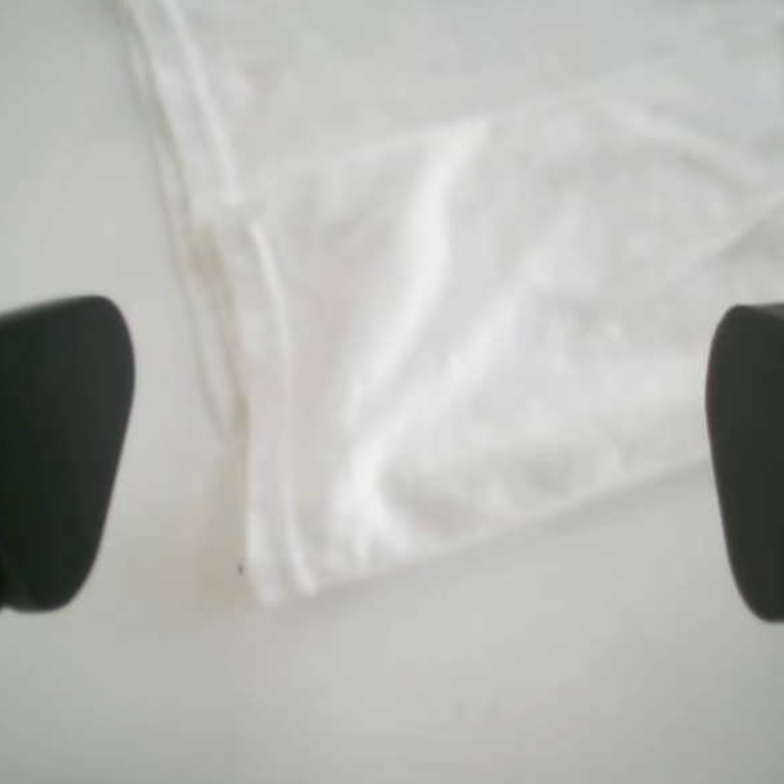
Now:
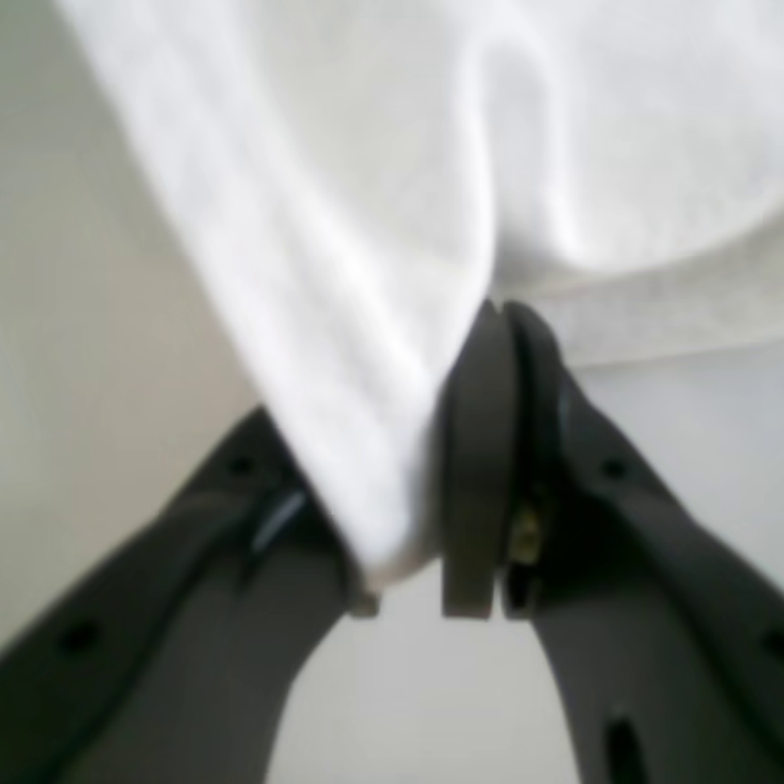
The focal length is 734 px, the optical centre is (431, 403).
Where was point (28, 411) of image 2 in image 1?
out of view
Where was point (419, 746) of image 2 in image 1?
out of view
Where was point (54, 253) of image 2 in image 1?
[370, 722]
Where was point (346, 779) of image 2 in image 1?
out of view
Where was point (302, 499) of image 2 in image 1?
on the gripper
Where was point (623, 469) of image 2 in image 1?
on the gripper
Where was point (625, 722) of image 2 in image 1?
on the gripper
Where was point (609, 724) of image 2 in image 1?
on the gripper
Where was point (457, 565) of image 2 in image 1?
out of view
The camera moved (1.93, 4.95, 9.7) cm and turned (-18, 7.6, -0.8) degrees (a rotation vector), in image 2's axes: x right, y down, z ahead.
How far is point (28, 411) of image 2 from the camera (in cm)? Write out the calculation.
Same point in image 1: out of view, so can't triangulate
Estimated depth ≈ 13.5 cm
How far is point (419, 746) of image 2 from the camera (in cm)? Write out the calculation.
Same point in image 1: out of view, so can't triangulate
Estimated depth ≈ 13.4 cm
